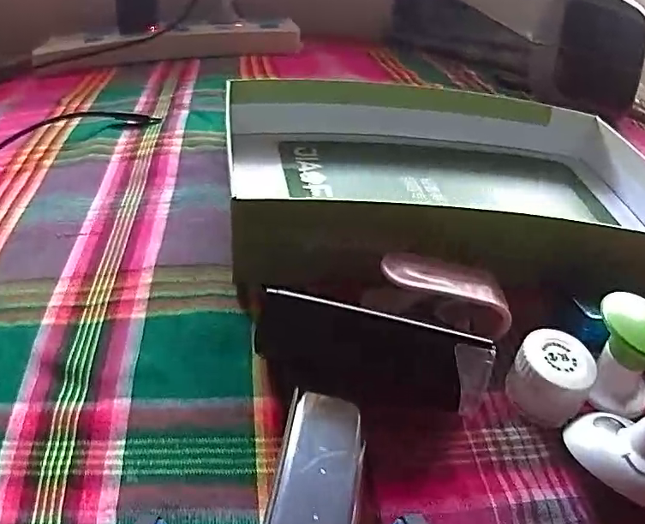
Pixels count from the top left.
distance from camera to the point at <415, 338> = 5.5 inches.
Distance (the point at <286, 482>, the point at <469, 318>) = 3.3 inches.
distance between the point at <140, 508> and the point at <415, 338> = 3.4 inches.
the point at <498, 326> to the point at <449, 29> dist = 19.6 inches.
